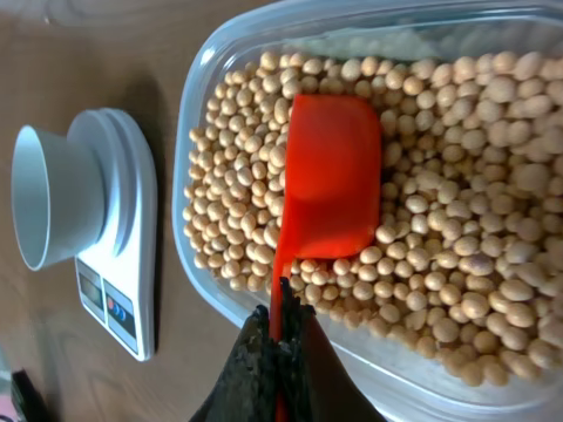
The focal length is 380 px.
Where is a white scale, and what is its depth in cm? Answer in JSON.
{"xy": [115, 264], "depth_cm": 34.5}
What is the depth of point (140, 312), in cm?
32.6
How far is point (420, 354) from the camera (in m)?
0.115
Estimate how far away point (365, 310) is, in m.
0.132
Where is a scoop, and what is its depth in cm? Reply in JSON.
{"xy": [332, 194], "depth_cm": 11.8}
